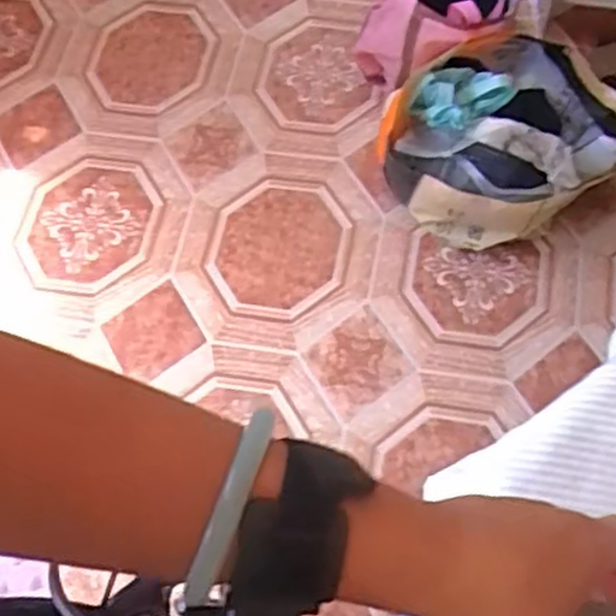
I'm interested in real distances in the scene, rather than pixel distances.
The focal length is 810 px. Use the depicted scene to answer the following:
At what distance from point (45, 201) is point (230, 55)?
0.40 meters

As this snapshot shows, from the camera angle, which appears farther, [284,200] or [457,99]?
[284,200]

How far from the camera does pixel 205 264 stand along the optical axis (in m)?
1.28

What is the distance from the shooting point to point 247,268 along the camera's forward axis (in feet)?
4.18

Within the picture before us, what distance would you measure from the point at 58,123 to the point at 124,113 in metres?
0.11

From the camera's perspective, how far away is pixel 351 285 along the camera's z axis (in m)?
1.24

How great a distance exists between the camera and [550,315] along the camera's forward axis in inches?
47.32

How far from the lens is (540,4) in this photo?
1350 mm

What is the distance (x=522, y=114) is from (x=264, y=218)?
44.1 cm

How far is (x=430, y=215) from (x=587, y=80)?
0.989ft

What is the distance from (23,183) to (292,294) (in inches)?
19.72

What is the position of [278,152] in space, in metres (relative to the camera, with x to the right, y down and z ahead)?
(-0.049, -0.260, 1.334)

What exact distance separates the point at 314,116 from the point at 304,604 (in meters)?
1.15

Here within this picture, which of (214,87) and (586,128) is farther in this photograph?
(214,87)

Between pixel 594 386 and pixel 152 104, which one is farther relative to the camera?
pixel 152 104

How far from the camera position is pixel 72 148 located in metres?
1.37

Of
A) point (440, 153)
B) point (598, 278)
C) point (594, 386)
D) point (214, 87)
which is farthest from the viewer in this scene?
point (214, 87)

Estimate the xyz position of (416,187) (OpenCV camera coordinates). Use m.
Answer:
(0.148, -0.165, 1.082)

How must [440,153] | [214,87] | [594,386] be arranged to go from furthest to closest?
1. [214,87]
2. [440,153]
3. [594,386]

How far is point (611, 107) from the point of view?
111.7cm

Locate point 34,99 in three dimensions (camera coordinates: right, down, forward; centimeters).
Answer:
(-46.7, -35.8, 139.0)

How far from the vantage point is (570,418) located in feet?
1.37

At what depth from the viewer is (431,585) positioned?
0.29 meters
